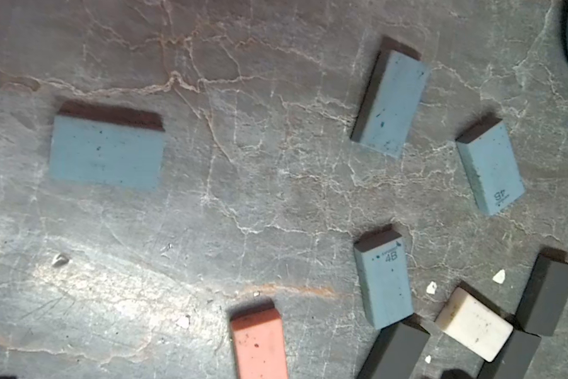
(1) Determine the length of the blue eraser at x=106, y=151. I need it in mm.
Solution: Roughly 45 mm at its longest.
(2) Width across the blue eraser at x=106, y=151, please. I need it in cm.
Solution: Close to 3.2 cm.
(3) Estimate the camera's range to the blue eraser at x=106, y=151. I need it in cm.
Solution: Somewhere near 17.4 cm.
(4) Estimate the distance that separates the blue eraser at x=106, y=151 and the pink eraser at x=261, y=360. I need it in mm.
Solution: Best guess: 124 mm.
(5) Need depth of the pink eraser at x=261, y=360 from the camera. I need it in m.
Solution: The depth is 0.212 m.
